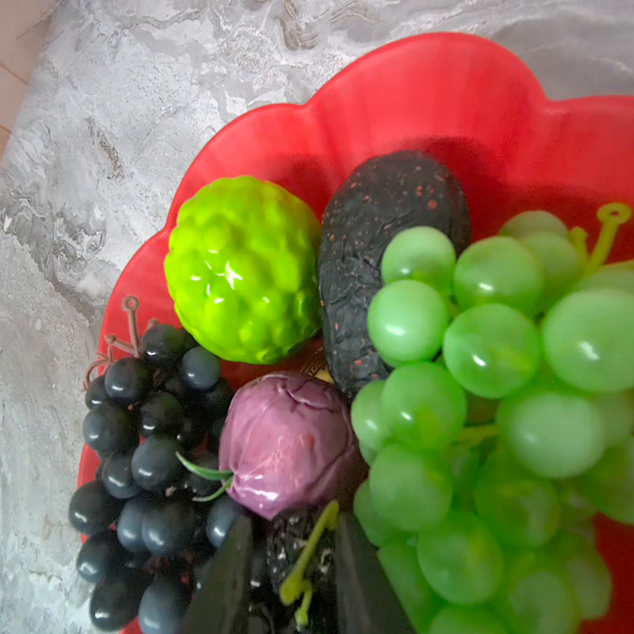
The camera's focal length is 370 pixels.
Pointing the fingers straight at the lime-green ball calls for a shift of 14 mm to the left and 54 mm up.
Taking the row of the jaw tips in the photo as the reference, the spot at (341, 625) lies below it.
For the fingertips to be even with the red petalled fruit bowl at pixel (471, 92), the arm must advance 78 mm.
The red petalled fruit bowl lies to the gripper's right.
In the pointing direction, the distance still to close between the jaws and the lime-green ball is 63 mm.
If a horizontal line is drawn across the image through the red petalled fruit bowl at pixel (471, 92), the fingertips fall below it.
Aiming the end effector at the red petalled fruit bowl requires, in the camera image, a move up.
